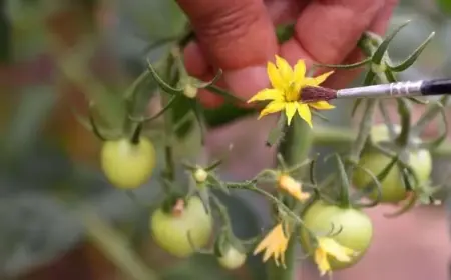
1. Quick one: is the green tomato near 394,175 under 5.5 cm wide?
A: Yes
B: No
A
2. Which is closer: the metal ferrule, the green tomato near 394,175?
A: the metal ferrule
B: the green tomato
A
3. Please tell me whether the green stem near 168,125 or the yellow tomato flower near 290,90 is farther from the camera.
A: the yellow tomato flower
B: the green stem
B
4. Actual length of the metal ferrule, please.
2 cm
